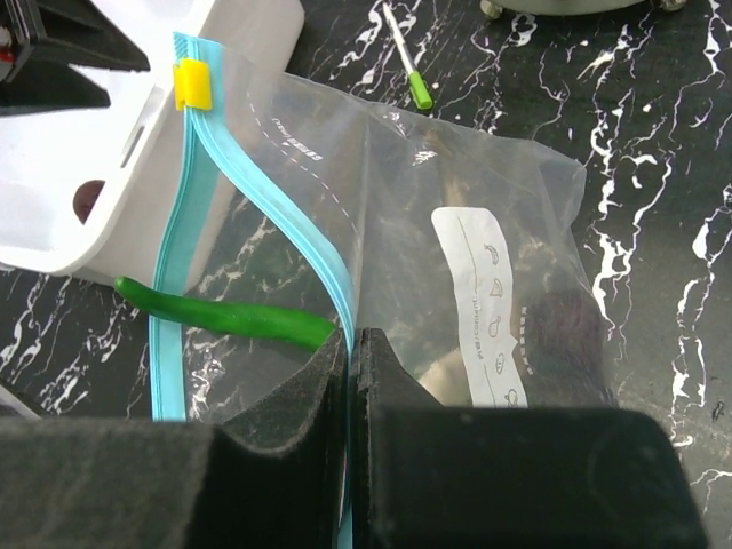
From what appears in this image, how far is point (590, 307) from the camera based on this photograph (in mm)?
343

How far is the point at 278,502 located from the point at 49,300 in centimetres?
64.6

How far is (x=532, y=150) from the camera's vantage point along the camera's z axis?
0.409 m

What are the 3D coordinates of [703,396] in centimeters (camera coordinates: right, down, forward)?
(21.0, 7.6, 29.8)

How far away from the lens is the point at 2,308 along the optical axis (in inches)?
24.39

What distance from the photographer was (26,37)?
0.954ft

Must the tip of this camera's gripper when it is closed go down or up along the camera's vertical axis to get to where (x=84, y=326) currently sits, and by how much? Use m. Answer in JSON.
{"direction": "down", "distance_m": 0.038}

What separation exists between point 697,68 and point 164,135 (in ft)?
1.386

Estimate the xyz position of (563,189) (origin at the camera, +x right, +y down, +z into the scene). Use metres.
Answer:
(0.155, -0.067, 0.384)

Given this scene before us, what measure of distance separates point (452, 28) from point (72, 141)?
0.476 m

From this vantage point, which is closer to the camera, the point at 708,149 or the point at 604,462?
the point at 604,462

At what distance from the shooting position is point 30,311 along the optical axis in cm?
59.5

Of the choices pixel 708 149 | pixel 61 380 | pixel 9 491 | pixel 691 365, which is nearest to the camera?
pixel 9 491

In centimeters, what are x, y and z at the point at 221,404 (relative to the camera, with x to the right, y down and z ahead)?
(-12.7, 11.4, 43.7)

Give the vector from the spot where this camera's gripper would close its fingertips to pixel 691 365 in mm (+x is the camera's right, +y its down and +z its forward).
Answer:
(211, 39, 157)

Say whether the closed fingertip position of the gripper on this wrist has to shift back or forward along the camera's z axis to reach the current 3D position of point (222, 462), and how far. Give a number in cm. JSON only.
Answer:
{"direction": "back", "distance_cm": 11.0}

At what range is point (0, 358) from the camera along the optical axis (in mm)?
584

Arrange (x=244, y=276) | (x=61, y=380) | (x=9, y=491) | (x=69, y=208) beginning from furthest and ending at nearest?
(x=69, y=208) > (x=61, y=380) > (x=244, y=276) > (x=9, y=491)

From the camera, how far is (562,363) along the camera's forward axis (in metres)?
0.328

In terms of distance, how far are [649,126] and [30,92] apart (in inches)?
18.26

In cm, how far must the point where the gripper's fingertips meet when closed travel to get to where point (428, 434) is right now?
11.6

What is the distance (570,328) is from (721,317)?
93 mm

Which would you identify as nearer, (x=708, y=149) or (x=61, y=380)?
(x=708, y=149)

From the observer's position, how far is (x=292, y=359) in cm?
42.7

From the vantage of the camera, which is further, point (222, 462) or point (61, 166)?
point (61, 166)

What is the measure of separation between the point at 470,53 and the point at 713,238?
274 mm

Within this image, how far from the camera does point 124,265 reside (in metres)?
0.415
